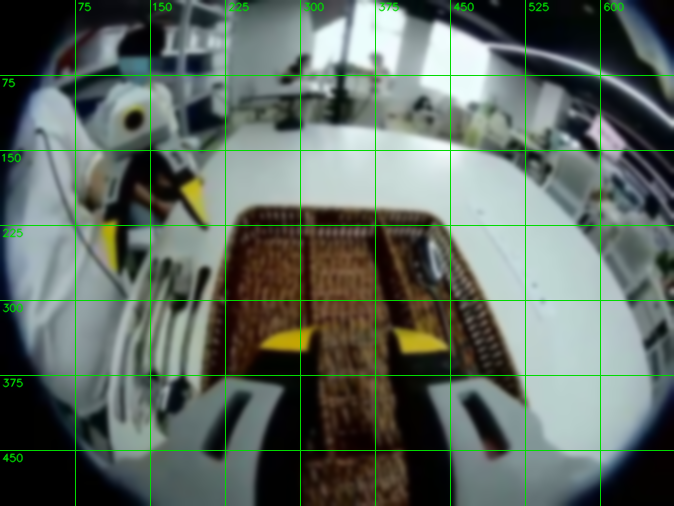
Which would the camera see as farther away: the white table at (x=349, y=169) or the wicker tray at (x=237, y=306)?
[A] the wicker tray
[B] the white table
[B] the white table
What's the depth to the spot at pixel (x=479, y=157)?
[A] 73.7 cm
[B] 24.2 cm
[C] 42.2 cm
[A] 73.7 cm
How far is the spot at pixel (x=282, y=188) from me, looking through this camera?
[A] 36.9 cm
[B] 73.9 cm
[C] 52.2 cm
[A] 36.9 cm
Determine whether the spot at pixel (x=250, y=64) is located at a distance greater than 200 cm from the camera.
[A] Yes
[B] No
[A] Yes
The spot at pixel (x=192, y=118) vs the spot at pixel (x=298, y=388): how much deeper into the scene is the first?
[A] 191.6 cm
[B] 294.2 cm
[A] 191.6 cm
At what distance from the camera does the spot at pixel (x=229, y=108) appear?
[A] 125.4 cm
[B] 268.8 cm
[B] 268.8 cm
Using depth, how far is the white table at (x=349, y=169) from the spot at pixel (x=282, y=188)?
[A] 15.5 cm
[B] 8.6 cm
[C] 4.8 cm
[A] 15.5 cm
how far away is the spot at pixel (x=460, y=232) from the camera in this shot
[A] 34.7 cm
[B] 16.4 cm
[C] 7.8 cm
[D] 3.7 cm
[A] 34.7 cm
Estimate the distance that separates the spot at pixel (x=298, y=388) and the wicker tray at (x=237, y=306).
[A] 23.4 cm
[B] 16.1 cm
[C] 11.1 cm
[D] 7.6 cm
[B] 16.1 cm
